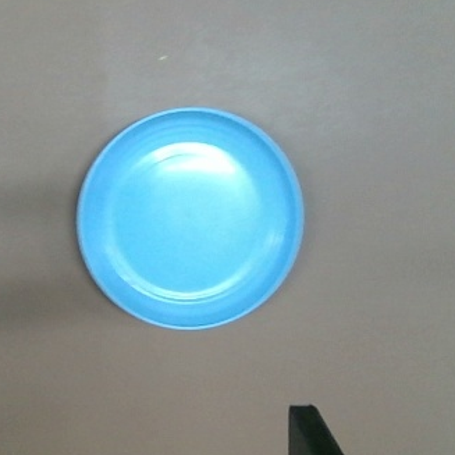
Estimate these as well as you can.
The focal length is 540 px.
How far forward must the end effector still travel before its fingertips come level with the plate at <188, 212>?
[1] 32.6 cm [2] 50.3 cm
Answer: 1
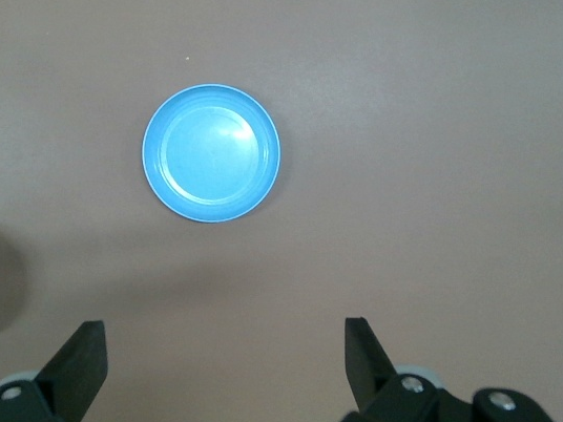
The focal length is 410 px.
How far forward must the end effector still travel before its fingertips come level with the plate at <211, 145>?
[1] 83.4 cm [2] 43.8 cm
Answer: 2
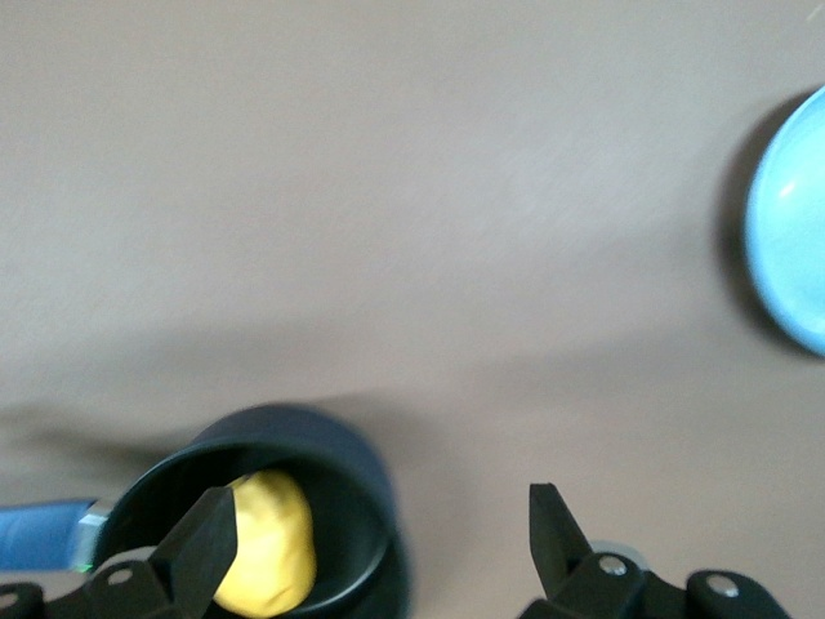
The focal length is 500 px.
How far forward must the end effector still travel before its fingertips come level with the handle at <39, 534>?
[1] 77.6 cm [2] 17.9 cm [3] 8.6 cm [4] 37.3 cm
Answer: 3
